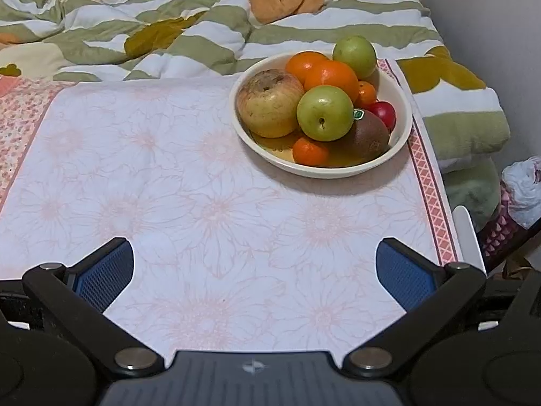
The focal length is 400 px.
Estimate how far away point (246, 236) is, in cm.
36.2
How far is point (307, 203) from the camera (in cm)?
38.5
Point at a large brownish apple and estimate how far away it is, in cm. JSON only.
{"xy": [268, 99], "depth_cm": 39.3}
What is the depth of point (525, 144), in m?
0.79
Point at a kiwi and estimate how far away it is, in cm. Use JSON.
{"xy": [367, 140], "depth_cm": 38.8}
